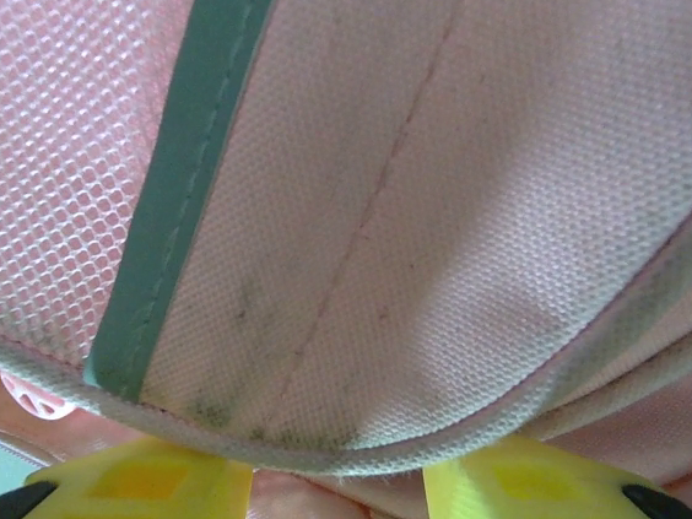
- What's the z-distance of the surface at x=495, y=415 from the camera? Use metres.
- Close to 0.068 metres.
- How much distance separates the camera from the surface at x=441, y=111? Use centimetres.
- It's about 6.4 centimetres away.
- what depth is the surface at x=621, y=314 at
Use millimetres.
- 63 millimetres from the camera.
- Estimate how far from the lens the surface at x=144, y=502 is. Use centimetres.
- It's 6.0 centimetres away.
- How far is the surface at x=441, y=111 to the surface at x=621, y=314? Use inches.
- It's about 1.4 inches.
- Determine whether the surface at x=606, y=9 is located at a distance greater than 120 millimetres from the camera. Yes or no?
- No.
